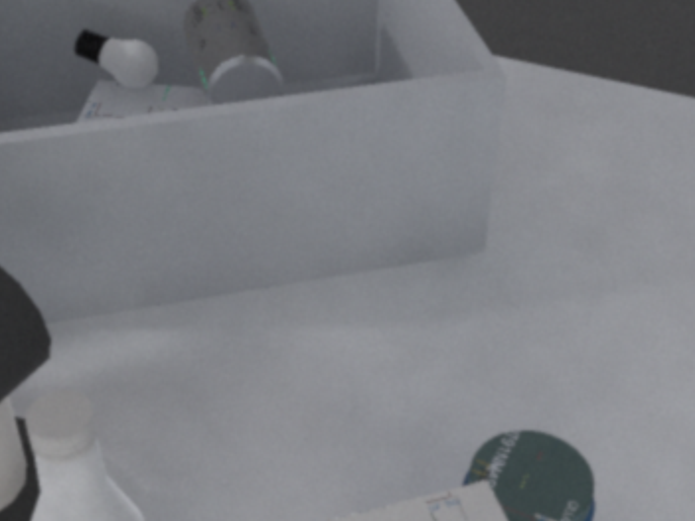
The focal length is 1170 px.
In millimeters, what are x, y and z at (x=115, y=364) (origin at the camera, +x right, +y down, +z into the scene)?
(-173, 78, 873)

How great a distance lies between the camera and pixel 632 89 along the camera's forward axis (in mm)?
1174

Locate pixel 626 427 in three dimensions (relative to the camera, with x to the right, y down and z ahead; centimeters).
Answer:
(20.0, 11.9, 83.6)

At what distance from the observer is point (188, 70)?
44.34 inches

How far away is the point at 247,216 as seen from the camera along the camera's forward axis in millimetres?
889

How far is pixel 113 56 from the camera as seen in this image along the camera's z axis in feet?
3.33

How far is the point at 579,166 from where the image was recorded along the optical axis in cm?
107.4

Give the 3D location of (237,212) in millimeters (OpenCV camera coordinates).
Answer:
(-83, -36, 884)

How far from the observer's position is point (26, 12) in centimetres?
104.6

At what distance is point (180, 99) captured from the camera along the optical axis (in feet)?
3.36

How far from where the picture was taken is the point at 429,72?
1.01m

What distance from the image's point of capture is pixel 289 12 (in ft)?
3.66
